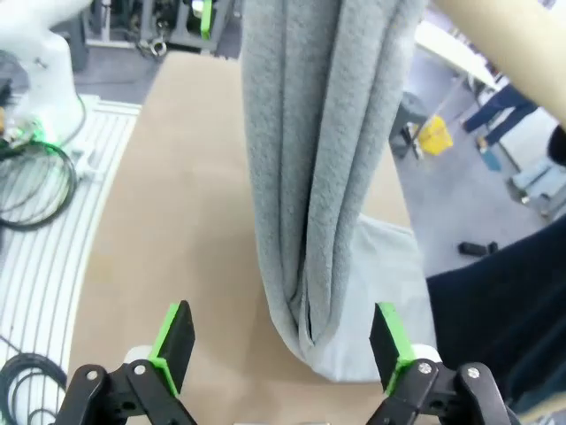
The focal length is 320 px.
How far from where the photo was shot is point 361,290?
52.7 centimetres

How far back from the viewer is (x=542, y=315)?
0.355 m

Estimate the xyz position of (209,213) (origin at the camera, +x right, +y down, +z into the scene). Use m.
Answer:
(-0.122, -0.012, 0.514)

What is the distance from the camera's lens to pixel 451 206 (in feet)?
7.183

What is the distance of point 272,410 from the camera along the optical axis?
38.3cm

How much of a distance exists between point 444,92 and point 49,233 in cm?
408.5

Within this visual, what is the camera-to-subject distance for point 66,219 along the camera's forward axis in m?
0.560

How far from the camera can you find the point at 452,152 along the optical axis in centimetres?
263.2

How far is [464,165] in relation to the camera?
8.517 ft

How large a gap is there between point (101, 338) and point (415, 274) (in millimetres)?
551

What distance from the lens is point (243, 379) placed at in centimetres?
39.6

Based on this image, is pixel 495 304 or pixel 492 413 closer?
pixel 492 413

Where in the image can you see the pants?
(323, 151)

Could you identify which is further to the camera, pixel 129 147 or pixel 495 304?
pixel 129 147

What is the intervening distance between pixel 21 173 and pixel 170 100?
0.398 metres

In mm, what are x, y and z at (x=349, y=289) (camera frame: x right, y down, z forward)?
(111, 115, 521)

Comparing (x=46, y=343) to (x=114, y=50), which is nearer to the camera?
(x=46, y=343)

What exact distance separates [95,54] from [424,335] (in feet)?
8.550
